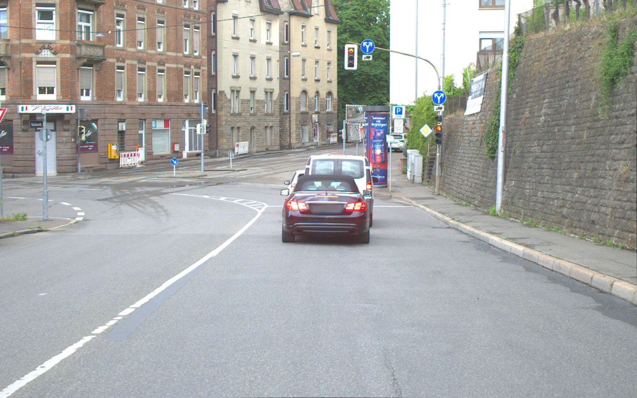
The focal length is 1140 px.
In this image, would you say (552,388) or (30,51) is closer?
(552,388)

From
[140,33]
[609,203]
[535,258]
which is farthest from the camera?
[140,33]

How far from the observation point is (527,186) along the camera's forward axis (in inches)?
1210

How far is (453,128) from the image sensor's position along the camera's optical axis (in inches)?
1897

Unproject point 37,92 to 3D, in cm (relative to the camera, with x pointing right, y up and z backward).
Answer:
(-1717, 626, -7007)

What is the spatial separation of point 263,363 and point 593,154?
16187 mm

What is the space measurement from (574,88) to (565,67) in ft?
5.69

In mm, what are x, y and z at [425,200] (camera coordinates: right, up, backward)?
(4428, -217, -46309)

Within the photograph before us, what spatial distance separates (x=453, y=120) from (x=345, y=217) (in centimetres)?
2616

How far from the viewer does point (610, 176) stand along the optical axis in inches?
858

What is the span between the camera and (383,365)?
875 cm

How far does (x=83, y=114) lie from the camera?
72.0 meters

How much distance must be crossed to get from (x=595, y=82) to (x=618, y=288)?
36.2 feet

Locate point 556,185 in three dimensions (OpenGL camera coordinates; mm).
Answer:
(5674, 213, -26875)

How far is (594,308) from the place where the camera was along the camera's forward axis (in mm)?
13083

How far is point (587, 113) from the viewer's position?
81.6ft

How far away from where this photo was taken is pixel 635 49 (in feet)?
69.1

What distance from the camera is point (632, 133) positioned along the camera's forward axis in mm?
20707

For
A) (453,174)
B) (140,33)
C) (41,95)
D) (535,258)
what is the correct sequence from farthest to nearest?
(140,33) → (41,95) → (453,174) → (535,258)

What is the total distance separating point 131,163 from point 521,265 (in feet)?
200

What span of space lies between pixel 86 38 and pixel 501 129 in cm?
4249

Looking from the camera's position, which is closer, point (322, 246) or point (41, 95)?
point (322, 246)

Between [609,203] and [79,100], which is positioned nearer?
[609,203]
